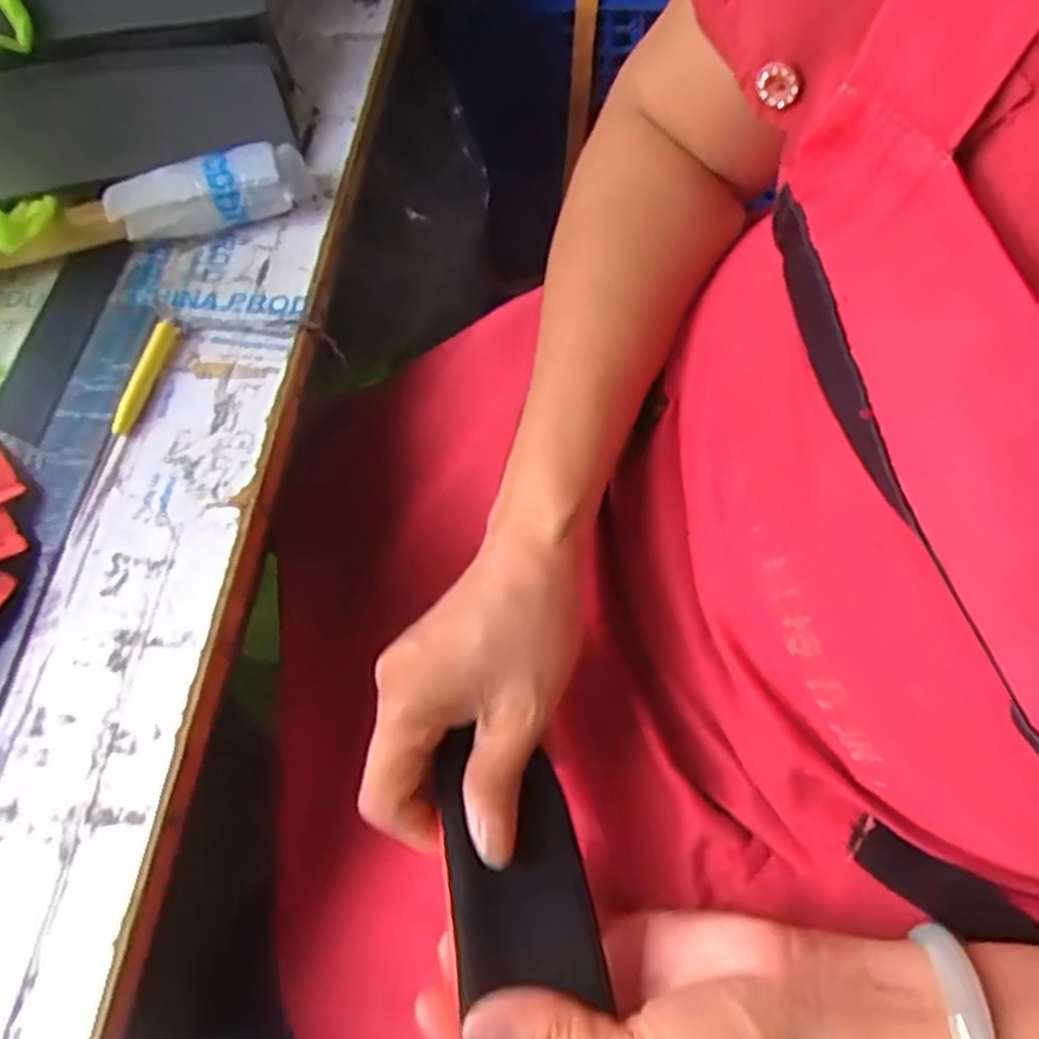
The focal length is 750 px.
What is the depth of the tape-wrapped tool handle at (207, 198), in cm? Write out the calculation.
Edge pixels: (109, 221), (308, 168)
Physical size: about 12.9 cm
Size in the image = sqrt((308 - 109)^2 + (221 - 168)^2) = 206 px
Depth = focal length * physical size / size in the image = 750 * 12.9 / 206 = 47.0 cm
